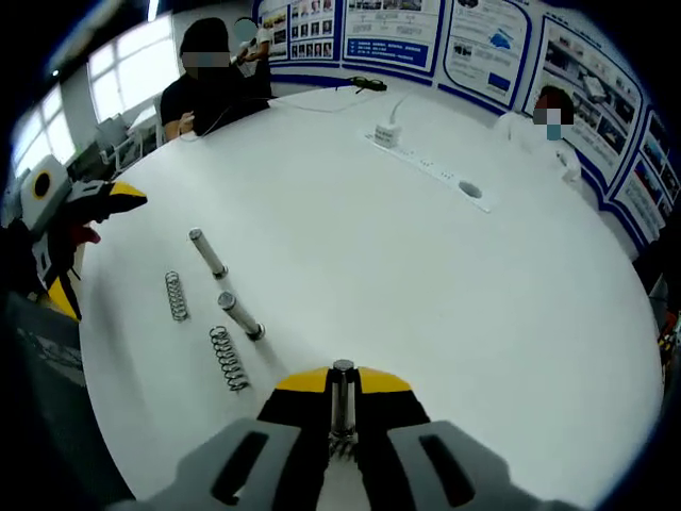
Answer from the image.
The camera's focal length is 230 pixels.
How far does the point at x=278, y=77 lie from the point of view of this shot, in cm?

Approx. 277.0 cm

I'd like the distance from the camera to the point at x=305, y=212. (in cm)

Approx. 24.5 cm

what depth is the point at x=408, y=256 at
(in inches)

Approx. 8.5 in

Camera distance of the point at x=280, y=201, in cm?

Approx. 25.5 cm

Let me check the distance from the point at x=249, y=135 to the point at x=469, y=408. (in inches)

Approx. 21.7 in

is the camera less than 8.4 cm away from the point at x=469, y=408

Nope

